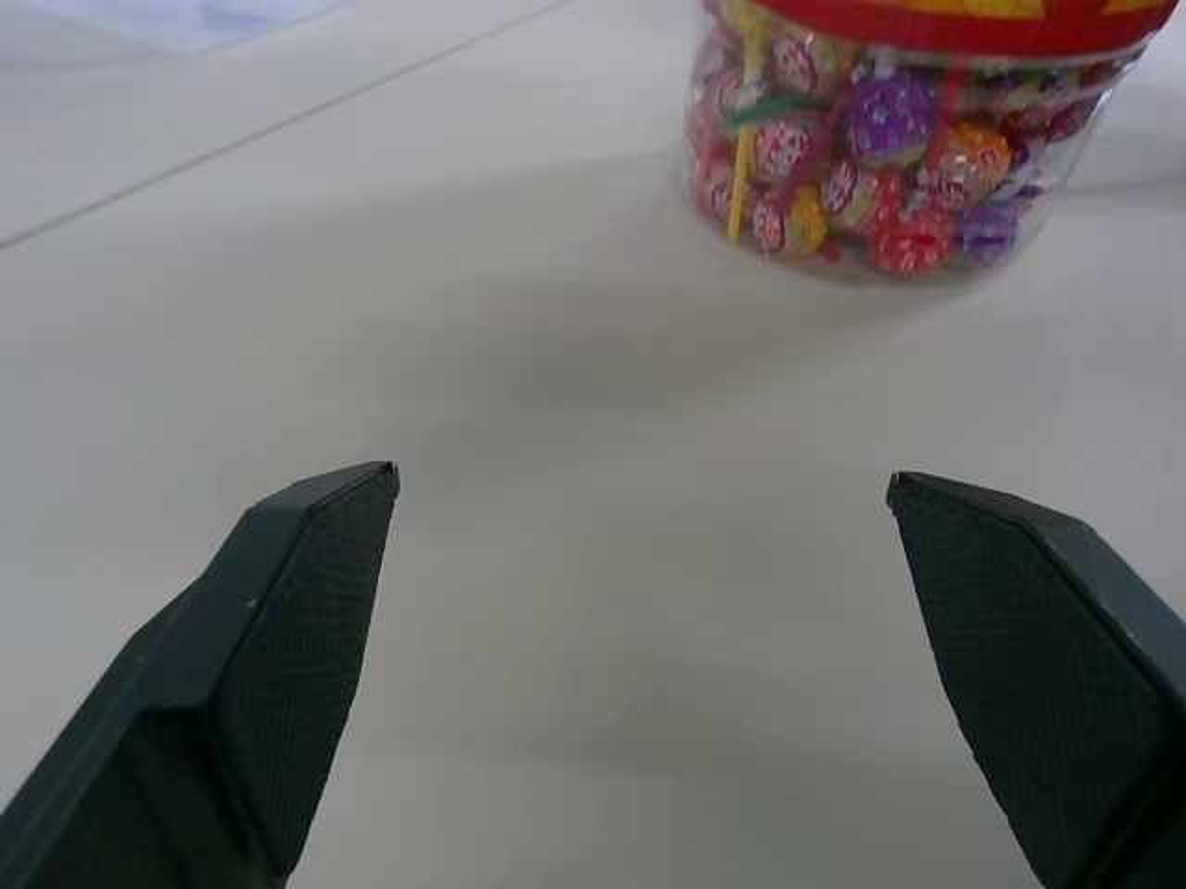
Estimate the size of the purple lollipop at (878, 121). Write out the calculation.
Actual size ≈ 2.4 cm
Endpoints: (845, 121), (934, 121)
Size in the image = 934 - 845 = 89 px
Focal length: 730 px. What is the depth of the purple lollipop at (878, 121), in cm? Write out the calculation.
Distance from the camera = focal length × actual size / size in the image = 730 × 2.4 / 89 = 19.7 cm
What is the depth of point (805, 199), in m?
0.229
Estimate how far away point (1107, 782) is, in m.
0.061
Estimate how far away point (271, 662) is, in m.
0.064
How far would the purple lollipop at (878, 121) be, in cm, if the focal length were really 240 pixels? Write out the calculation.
Distance from the camera = focal length × actual size / size in the image = 240 × 2.4 / 89 = 6.5 cm
